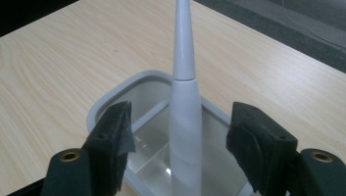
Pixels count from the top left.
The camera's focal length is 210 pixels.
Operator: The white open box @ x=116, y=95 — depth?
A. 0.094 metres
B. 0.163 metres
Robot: B. 0.163 metres
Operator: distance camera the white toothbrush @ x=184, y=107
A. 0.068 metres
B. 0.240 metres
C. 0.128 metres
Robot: C. 0.128 metres
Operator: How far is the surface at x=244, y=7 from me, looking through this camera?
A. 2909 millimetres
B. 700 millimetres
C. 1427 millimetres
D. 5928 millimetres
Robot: C. 1427 millimetres
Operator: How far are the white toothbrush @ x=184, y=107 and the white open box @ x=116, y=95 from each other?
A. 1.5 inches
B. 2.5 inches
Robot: B. 2.5 inches
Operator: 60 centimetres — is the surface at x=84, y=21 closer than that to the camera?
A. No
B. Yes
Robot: B. Yes
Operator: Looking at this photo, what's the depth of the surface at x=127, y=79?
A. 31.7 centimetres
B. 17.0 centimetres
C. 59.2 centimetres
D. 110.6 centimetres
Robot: B. 17.0 centimetres
